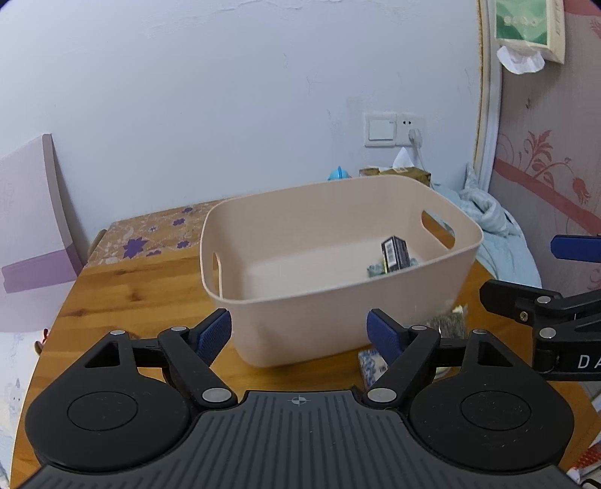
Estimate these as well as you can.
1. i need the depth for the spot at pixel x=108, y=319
0.34 meters
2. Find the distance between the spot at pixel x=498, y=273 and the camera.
0.46 meters
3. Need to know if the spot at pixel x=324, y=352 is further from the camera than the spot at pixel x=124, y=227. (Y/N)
N
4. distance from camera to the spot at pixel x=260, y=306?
0.21 meters
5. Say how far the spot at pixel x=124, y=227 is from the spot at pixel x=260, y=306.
0.55 meters
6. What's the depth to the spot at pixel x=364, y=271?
0.40 meters
